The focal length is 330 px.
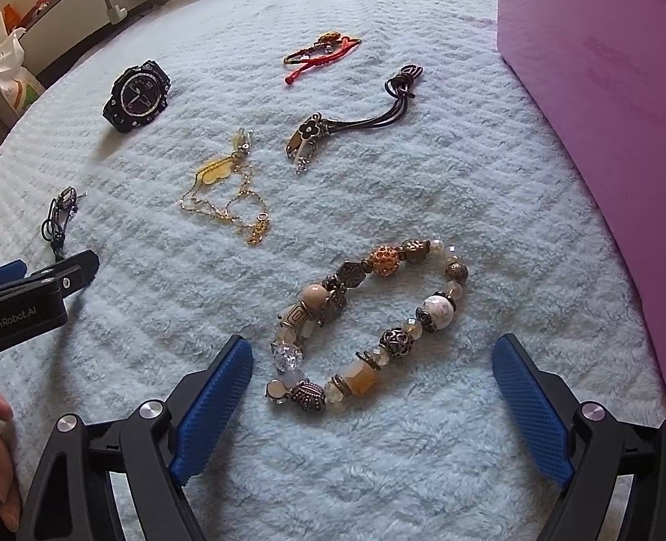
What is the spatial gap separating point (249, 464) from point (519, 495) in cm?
8.6

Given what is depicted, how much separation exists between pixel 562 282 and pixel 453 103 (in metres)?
0.128

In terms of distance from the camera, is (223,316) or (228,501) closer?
(228,501)

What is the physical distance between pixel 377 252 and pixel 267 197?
0.206ft

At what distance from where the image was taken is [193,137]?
19.5cm

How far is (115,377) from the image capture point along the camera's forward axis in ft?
0.381

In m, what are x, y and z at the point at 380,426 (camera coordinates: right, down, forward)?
(0.013, 0.048, 0.094)

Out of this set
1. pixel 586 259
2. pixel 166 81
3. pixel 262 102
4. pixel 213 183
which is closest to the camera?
pixel 586 259

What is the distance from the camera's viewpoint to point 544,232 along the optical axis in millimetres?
117

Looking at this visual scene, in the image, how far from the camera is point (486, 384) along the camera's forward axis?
3.69 inches

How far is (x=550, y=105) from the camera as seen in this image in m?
0.142

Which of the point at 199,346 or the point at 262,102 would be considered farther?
the point at 262,102

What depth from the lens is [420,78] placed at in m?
0.192

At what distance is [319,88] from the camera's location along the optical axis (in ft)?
0.657

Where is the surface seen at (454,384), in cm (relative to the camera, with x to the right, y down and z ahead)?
(3.8, 3.7, 9.7)

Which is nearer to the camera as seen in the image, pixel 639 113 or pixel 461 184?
pixel 639 113

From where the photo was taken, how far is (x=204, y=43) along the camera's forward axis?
1.124 feet

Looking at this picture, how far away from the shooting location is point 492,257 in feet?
0.382

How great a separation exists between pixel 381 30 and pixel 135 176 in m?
0.253

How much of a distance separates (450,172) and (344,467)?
128 mm

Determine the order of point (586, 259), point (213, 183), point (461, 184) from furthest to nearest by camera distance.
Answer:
point (213, 183) > point (461, 184) > point (586, 259)

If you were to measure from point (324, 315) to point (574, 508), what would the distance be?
0.096m

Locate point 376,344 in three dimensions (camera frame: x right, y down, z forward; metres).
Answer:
(0.014, 0.025, 0.109)
